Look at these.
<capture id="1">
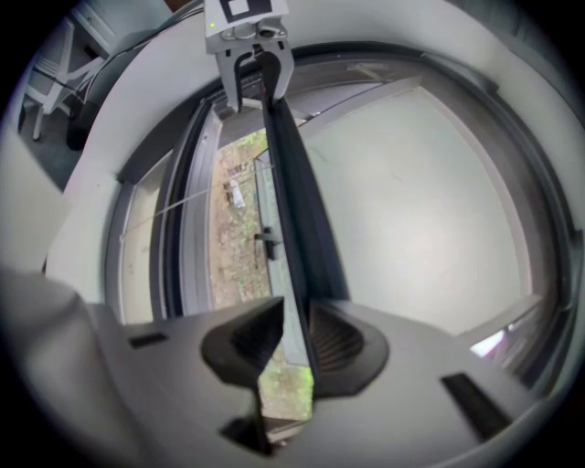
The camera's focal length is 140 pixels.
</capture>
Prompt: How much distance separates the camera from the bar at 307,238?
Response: About 12 cm

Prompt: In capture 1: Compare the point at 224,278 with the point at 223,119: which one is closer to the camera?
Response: The point at 223,119

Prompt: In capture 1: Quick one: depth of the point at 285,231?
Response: About 13 cm

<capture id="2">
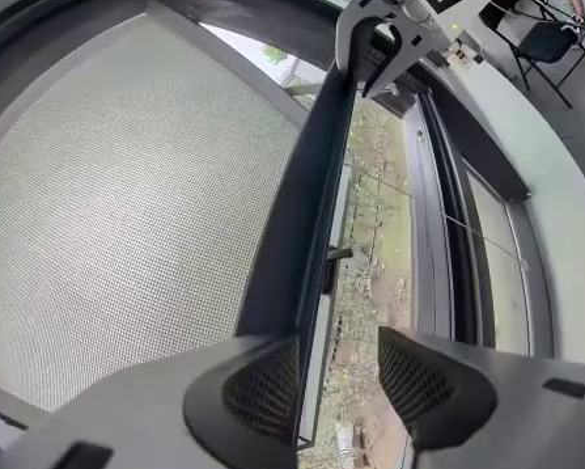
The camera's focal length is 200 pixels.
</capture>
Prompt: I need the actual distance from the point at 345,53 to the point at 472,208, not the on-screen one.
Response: About 27 cm

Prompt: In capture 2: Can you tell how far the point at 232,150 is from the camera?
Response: About 42 cm

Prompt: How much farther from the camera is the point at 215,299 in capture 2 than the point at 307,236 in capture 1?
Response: 21 cm

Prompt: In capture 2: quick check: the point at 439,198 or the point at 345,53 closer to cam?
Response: The point at 345,53

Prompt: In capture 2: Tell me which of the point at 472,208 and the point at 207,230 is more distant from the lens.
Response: The point at 207,230

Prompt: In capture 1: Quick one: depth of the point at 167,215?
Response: About 17 cm

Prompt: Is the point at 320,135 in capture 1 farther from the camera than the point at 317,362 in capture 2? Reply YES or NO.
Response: YES

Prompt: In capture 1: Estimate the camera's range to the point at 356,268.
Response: About 33 cm

